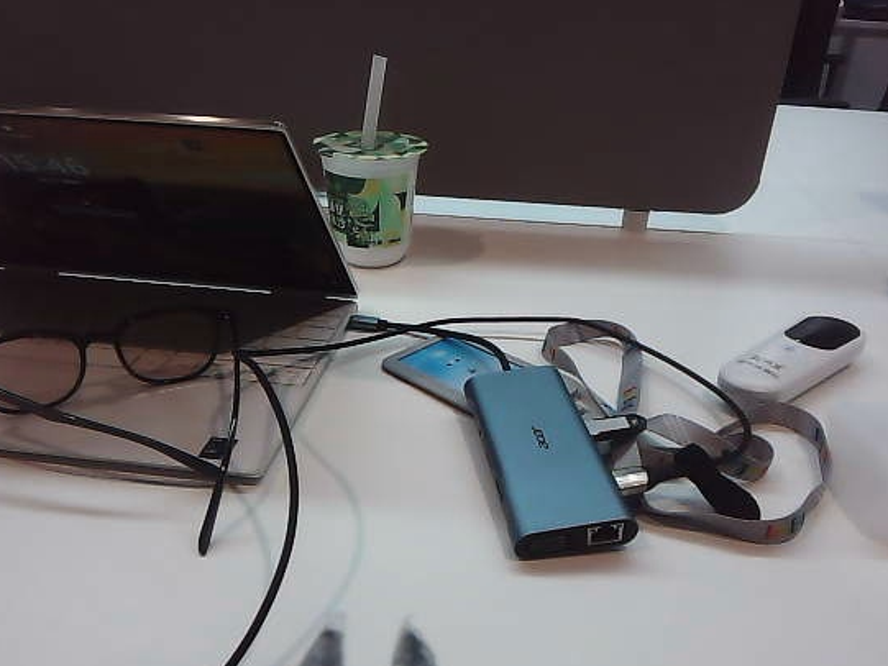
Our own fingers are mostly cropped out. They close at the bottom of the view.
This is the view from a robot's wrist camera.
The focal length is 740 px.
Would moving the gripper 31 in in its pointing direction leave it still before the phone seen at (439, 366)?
no

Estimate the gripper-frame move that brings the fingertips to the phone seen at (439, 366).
0.2 in to the right, 6.8 in down, 13.0 in forward

